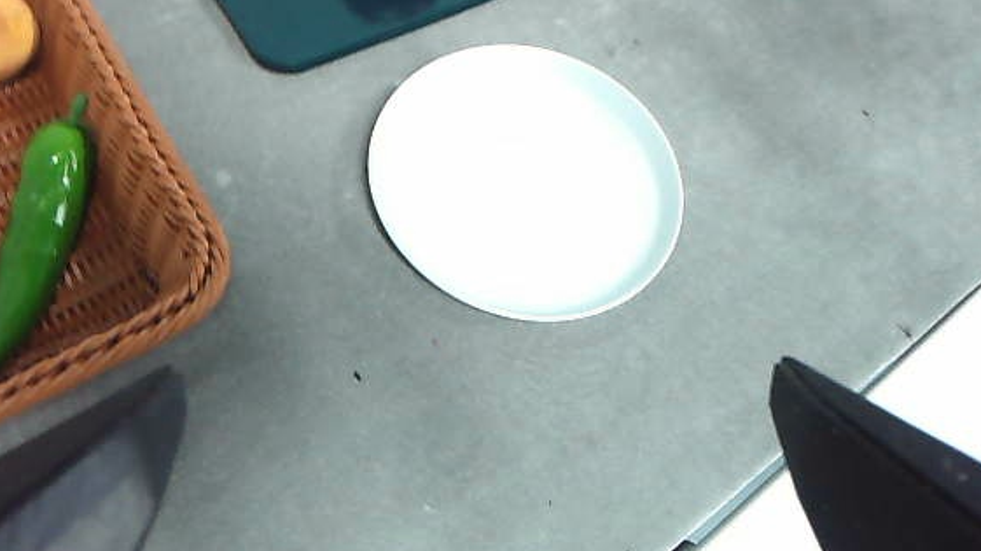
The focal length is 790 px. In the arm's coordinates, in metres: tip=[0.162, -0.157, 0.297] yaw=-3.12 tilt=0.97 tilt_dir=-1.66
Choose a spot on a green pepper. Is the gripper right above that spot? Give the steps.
Green pepper: at (23, 252)
Spot straight below the gripper: below the picture
Error right in the picture ~ -0.179 m
Error up in the picture ~ 0.141 m
Picture right, in the arm's axes = (cos(yaw), sin(yaw)) = (cos(-3.12), sin(-3.12)) = (-1.000, -0.022)
Picture up, in the arm's axes = (-sin(yaw), cos(yaw)) = (0.022, -1.000)
Move = error right * picture right + error up * picture up = -0.179 * (-1.000, -0.022) + 0.141 * (0.022, -1.000) = (0.182, -0.137) m
Target = tip + move = (0.162, -0.157) + (0.182, -0.137) = (0.344, -0.294) m
Distance to move = sqrt(0.182**2 + (-0.137)**2) = 0.228 m
Lined up (within 0.02 m)? 0.228 >= 0.02, so no
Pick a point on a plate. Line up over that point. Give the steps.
Plate: at (527, 181)
Spot straight below the gripper: below the picture
Error right in the picture ~ 0.066 m
Error up in the picture ~ 0.231 m
Picture right, in the arm's axes = (cos(yaw), sin(yaw)) = (cos(-3.12), sin(-3.12)) = (-1.000, -0.022)
Picture up, in the arm's axes = (-sin(yaw), cos(yaw)) = (0.022, -1.000)
Move = error right * picture right + error up * picture up = 0.066 * (-1.000, -0.022) + 0.231 * (0.022, -1.000) = (-0.061, -0.232) m
Target = tip + move = (0.162, -0.157) + (-0.061, -0.232) = (0.101, -0.389) m
Distance to move = sqrt((-0.061)**2 + (-0.232)**2) = 0.240 m
Lined up before the move (within 0.02 m)? 0.240 >= 0.02, so no
